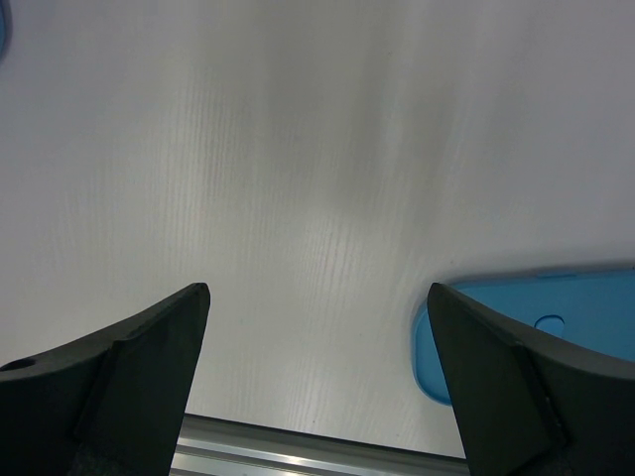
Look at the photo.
L/R offset to the blue lid at (x=587, y=307) - right 180 millimeters
fingertips to the blue lid at (x=587, y=307) along approach axis - 50 millimeters
